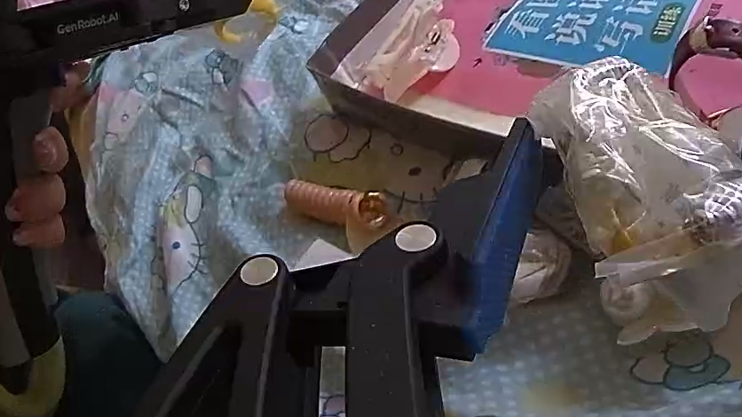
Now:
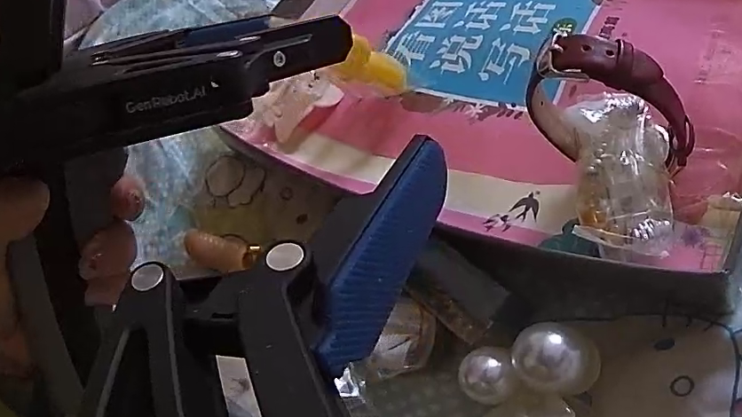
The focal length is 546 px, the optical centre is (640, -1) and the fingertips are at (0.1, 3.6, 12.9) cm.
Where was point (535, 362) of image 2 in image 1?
[669, 280]
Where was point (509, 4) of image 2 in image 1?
out of view
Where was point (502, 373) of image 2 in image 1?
[642, 288]
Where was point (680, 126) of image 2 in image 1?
out of view
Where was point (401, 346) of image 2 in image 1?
[537, 273]
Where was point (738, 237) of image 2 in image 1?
out of view
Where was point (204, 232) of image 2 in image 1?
[306, 183]
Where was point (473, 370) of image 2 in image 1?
[615, 287]
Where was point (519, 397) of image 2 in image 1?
[656, 310]
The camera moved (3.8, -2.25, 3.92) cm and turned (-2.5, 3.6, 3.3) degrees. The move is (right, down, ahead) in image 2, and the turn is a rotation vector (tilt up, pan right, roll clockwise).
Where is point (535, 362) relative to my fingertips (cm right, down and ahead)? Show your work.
Match in image 1: (669, 280)
Lens distortion: too large to triangulate
Depth by eye ≈ 13.5 cm
Right of the camera ≈ -3.1 cm
Down from the camera ≈ 10.9 cm
Offset = (right, down, depth) - fingertips = (-3.1, 10.9, 13.5) - (0.1, 3.6, 12.9) = (-3.2, 7.3, 0.6) cm
If I closed now, would that point be between the fingertips? no
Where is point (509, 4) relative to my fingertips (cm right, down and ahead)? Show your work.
Match in image 1: out of view, so can't triangulate
Depth by eye ≈ 30.2 cm
Right of the camera ≈ -7.4 cm
Down from the camera ≈ 0.3 cm
Offset = (right, down, depth) - fingertips = (-7.4, 0.3, 30.2) - (0.1, 3.6, 12.9) = (-7.5, -3.3, 17.3) cm
If I closed now, would that point be between the fingertips? no
